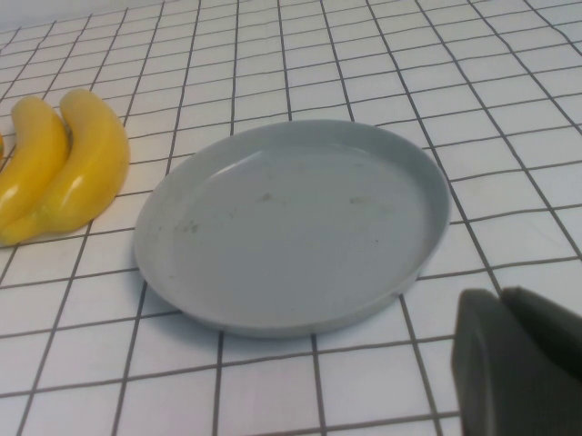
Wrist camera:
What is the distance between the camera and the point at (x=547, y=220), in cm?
32.2 cm
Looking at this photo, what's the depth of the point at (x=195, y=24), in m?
0.658 m
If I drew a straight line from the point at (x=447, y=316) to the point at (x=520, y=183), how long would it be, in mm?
119 mm
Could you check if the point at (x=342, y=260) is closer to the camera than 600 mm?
Yes
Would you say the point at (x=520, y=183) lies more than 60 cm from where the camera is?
No
